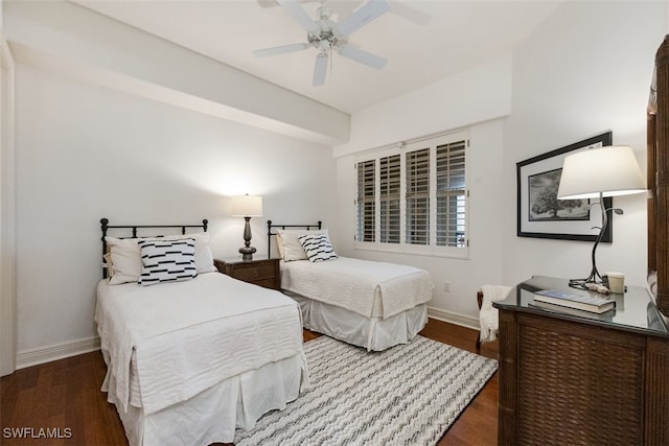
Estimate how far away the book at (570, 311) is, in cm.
119.8
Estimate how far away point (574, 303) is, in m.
1.25
